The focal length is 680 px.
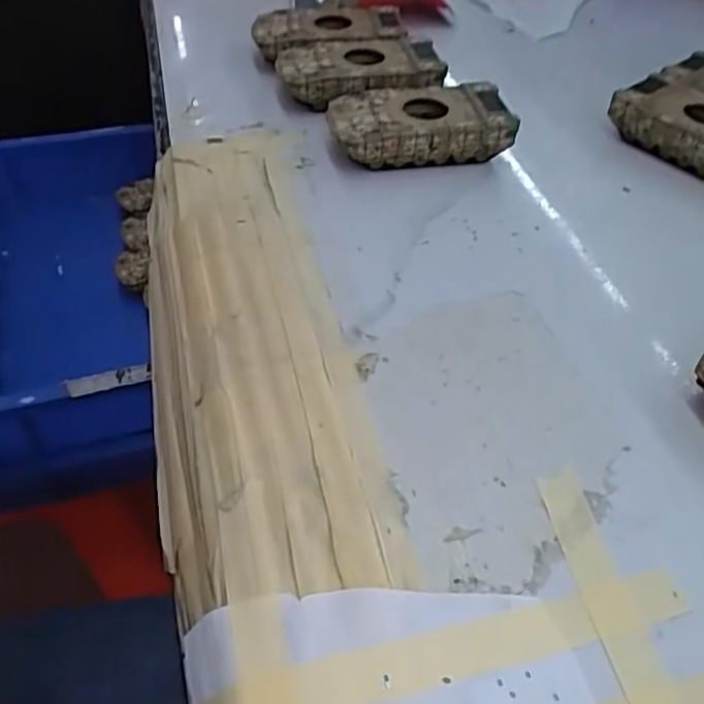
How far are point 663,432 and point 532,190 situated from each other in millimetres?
155

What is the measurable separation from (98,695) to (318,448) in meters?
0.167

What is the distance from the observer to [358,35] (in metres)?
0.432

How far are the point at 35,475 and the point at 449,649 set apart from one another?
41.0 cm

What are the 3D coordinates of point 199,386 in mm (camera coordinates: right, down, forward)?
(-57, 13, 256)

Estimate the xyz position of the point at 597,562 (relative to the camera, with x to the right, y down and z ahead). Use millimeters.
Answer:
(78, 67, 217)

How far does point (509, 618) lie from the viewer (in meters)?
0.204

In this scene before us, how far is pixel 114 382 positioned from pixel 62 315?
276mm

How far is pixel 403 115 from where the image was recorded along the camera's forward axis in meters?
0.356

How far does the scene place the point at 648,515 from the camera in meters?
0.230

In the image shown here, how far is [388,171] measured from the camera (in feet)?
1.205

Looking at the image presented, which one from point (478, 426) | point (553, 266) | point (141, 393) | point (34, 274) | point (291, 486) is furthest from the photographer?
point (34, 274)

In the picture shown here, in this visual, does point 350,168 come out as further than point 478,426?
Yes

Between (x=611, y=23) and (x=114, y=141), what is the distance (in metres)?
0.468

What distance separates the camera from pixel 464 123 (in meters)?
0.359

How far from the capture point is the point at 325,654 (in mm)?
193

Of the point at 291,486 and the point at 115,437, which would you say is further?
the point at 115,437

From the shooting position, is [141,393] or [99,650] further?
[141,393]

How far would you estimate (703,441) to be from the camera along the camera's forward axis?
0.253 m

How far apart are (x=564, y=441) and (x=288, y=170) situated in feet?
0.673

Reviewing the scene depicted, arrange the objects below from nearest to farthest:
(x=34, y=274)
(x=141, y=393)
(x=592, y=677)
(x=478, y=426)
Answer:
(x=592, y=677), (x=478, y=426), (x=141, y=393), (x=34, y=274)

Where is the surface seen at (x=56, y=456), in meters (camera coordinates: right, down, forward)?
(-0.218, 0.077, 0.502)

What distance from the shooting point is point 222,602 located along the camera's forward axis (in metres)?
0.204
